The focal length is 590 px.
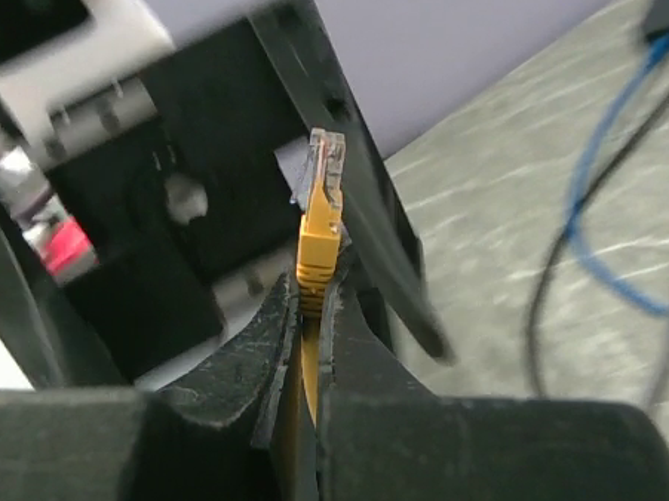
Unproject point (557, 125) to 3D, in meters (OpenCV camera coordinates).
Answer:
(0.227, -0.128, 0.587)

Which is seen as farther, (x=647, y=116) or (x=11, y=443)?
(x=647, y=116)

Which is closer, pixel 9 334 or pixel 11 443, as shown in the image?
pixel 11 443

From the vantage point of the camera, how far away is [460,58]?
29.24 inches

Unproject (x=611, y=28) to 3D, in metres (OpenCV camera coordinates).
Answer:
(0.306, -0.244, 0.625)

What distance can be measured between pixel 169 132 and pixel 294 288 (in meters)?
0.095

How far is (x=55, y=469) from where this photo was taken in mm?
32

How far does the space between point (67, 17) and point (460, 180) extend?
506 mm

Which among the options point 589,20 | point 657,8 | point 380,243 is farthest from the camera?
point 589,20

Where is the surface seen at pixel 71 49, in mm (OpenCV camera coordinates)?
(-87, -67, 189)

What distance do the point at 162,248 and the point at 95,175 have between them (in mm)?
34

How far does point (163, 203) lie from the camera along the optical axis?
0.680 feet

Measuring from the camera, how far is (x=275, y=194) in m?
0.216

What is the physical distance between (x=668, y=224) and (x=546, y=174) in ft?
0.463

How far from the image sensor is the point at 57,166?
7.68 inches

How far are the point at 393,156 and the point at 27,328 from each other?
0.645 m

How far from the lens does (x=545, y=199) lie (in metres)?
0.532

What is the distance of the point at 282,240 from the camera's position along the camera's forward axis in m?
0.222

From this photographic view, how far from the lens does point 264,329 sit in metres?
0.102

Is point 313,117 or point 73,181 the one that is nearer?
point 313,117

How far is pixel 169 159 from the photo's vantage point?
20.3 cm

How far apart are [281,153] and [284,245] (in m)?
0.036

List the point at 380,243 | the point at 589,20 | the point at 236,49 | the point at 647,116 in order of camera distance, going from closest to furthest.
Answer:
the point at 380,243 < the point at 236,49 < the point at 647,116 < the point at 589,20
